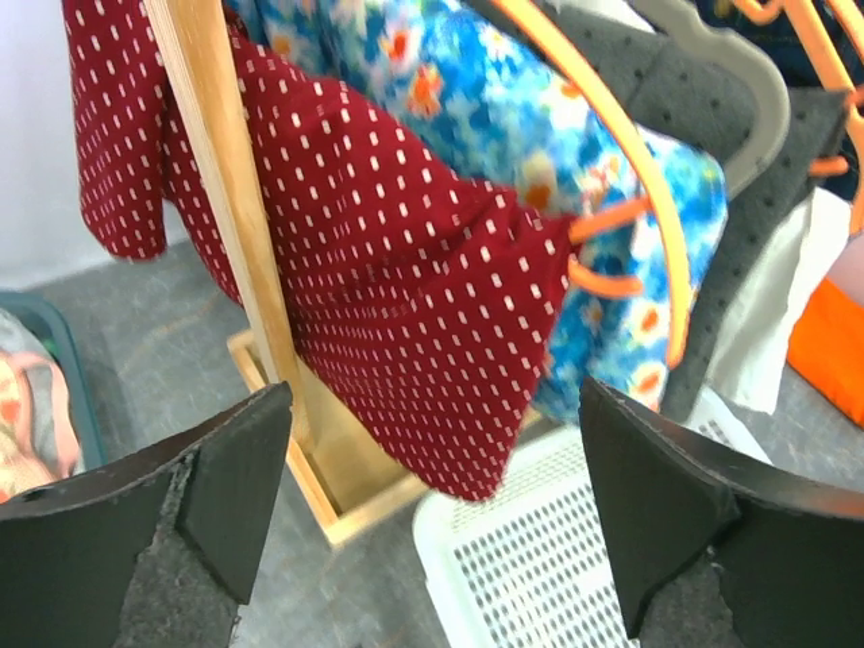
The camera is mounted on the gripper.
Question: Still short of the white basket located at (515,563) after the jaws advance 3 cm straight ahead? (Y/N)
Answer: Y

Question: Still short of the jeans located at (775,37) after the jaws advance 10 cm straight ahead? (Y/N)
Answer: Y

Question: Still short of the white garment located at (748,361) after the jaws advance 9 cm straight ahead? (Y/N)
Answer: Y

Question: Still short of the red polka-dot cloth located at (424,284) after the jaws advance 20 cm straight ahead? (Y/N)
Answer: N

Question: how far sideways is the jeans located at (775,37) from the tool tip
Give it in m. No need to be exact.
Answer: Right 0.22 m

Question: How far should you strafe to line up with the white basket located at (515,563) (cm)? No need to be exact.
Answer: Right 8 cm

